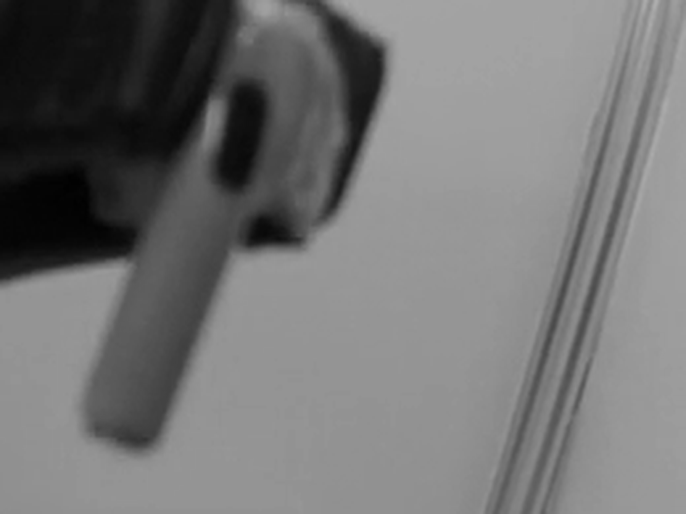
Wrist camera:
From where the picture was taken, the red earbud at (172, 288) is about 3 inches away.
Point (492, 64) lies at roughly 36 inches from the camera.
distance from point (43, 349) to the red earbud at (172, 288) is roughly 29 inches
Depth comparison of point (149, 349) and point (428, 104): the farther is point (428, 104).
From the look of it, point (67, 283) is 31 inches from the camera.
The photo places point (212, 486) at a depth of 35 inches.
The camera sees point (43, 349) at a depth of 31 inches.
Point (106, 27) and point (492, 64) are 33 inches apart.
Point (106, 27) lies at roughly 3 inches from the camera.
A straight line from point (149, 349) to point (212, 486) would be 32 inches long.
